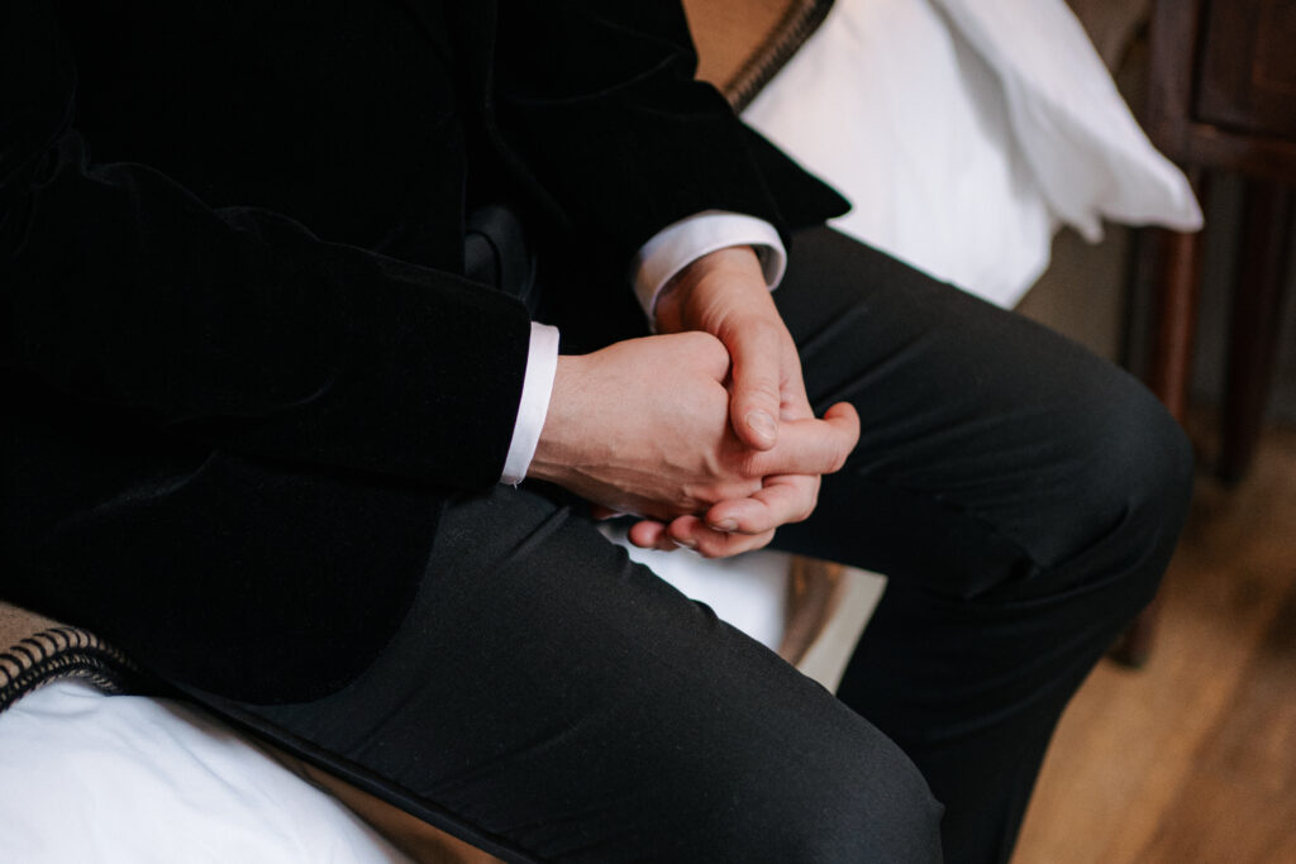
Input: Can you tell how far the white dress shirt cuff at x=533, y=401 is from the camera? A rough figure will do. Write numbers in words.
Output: ninety centimetres
